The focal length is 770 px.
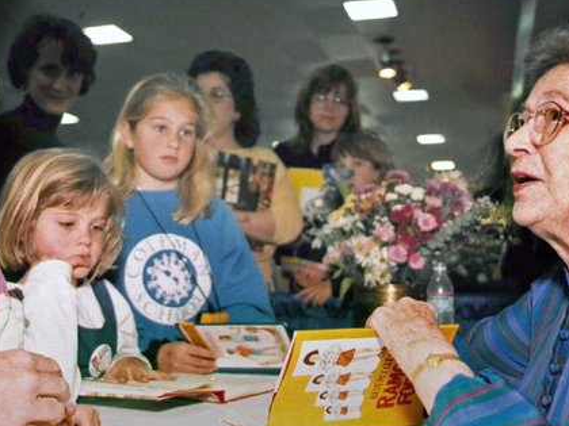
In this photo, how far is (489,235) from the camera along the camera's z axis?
8.86ft

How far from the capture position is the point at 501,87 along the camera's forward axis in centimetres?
316

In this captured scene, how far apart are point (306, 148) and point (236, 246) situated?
0.56m

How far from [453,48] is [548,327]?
77.0 inches

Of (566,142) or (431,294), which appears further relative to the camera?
(431,294)

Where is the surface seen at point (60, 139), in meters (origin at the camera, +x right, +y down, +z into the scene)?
(-0.61, -0.20, 2.12)

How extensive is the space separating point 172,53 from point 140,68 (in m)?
0.15

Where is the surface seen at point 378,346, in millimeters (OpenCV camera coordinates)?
(143, 204, 1174)

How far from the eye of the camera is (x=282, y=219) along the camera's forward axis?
278 centimetres

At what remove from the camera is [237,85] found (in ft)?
9.01

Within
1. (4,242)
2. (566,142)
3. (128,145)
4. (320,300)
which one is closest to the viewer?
(566,142)

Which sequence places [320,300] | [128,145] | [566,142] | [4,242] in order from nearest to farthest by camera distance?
[566,142], [4,242], [128,145], [320,300]

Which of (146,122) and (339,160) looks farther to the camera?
(339,160)

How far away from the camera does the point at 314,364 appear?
1120 millimetres

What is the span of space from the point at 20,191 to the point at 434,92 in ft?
5.83

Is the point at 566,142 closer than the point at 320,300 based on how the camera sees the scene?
Yes

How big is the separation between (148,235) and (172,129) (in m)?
0.39

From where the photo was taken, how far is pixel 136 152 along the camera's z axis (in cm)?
231

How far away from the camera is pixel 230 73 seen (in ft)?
8.97

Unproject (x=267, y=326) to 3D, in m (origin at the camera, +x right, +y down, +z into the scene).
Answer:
(-0.05, 0.32, 2.15)

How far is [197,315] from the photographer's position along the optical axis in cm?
231

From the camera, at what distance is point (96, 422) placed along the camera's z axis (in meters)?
1.20

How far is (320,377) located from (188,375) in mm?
893
